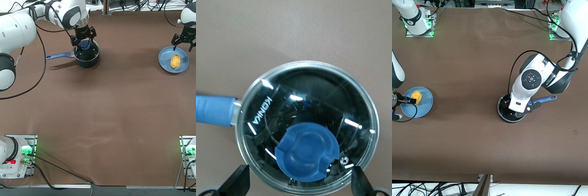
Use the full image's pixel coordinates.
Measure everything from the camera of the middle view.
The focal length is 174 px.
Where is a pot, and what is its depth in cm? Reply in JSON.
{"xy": [306, 128], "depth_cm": 16.2}
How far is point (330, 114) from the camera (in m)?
0.213
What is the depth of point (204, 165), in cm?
31.2
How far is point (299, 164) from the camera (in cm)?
16.5
